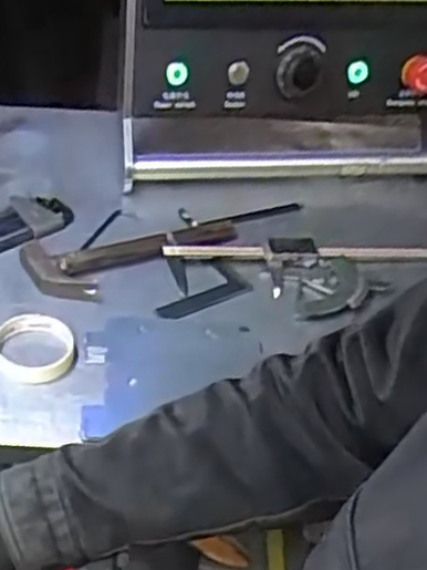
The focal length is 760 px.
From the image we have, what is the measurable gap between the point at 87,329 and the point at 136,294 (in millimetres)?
82

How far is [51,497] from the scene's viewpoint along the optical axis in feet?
1.574

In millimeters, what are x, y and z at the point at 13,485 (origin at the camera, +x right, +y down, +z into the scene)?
(-135, 135, 489)

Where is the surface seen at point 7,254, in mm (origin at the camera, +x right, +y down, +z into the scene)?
(-243, -36, 887)

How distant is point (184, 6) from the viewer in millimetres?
959

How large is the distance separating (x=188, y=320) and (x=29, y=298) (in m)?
0.177

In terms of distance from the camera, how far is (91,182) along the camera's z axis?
3.309 feet

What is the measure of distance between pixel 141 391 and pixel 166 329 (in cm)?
10.0

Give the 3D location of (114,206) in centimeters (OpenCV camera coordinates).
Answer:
(-12.9, -9.6, 99.2)

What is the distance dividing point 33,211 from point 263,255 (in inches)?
11.31

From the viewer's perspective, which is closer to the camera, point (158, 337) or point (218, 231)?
point (158, 337)

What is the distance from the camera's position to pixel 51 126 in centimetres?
110.4

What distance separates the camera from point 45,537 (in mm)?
476

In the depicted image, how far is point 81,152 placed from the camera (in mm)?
1062

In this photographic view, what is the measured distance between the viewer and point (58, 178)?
0.998 meters

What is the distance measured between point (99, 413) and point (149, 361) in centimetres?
9.1

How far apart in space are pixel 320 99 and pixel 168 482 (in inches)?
26.79

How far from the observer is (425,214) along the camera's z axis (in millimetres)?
1095

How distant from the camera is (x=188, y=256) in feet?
3.017
